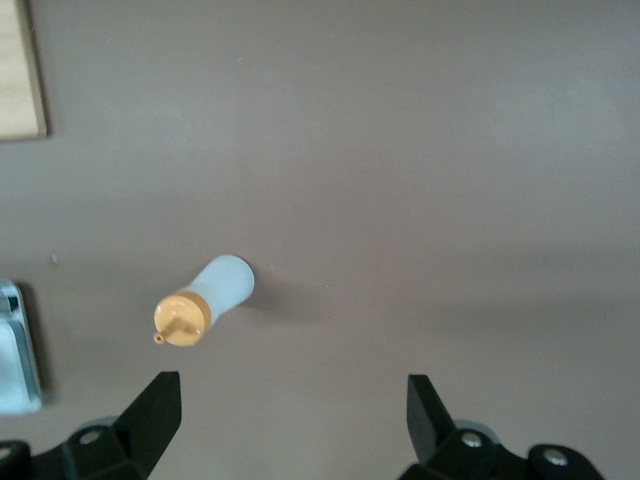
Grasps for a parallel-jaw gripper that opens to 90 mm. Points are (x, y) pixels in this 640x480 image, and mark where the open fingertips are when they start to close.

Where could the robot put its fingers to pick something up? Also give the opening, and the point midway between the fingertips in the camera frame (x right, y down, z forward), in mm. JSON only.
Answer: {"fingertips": [[183, 272], [196, 350]], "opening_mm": 87, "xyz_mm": [-140, 75, 409]}

